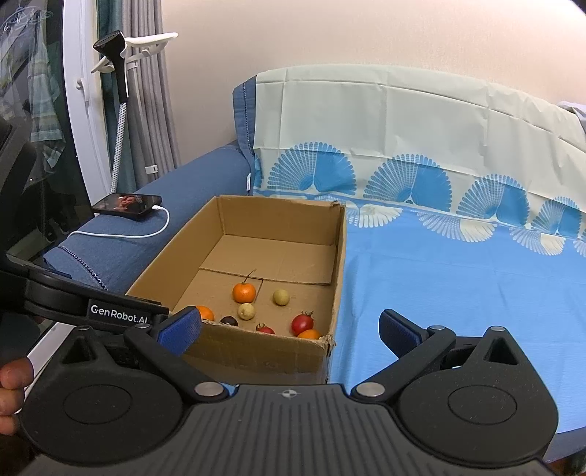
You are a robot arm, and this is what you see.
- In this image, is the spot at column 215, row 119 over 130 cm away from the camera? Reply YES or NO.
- NO
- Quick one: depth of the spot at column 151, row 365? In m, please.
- 0.067 m
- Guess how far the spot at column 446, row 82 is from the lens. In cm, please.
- 59.9 cm
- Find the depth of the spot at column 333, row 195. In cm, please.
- 81.7 cm
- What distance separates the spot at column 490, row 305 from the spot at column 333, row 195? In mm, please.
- 542 mm
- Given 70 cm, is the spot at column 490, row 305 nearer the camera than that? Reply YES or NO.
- YES
